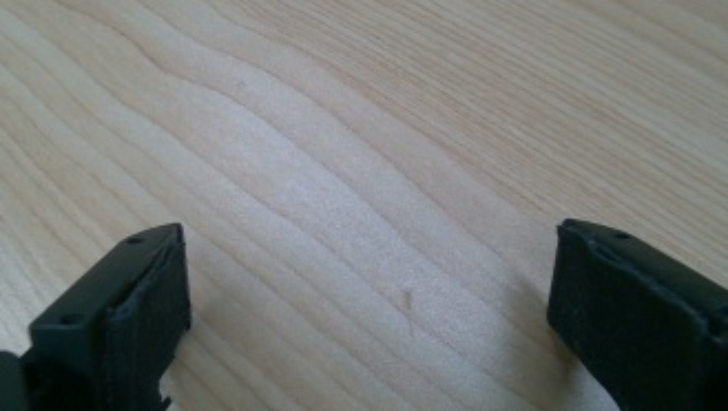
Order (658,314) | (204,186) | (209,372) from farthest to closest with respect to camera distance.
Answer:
(204,186)
(209,372)
(658,314)

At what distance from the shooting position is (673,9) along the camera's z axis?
0.161 meters

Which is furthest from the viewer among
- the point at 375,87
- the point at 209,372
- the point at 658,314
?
the point at 375,87

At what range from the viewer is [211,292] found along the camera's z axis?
103 mm

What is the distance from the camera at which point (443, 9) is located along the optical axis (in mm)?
155

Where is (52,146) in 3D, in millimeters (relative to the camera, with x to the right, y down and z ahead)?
(-81, -15, 119)

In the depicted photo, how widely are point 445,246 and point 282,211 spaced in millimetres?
39

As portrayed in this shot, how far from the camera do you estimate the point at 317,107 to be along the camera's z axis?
0.432 feet

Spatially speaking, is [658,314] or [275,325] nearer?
[658,314]

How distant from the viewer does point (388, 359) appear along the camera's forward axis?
0.324ft

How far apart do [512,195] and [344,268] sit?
0.046m

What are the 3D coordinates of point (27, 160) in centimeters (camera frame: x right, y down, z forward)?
(-8.6, -1.2, 11.6)

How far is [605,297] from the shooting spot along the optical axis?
0.250 feet

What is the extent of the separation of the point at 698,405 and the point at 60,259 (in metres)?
0.118

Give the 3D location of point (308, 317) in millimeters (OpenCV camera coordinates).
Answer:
(-12, 24, 102)

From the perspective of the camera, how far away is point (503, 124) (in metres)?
0.133

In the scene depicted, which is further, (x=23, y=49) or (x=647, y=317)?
(x=23, y=49)

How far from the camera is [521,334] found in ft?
0.340

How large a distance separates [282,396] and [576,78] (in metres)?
0.118

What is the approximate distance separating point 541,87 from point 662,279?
0.086 meters

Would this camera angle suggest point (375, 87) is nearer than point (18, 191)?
No

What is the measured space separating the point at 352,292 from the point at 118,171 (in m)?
0.066

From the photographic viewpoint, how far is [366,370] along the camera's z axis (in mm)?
98
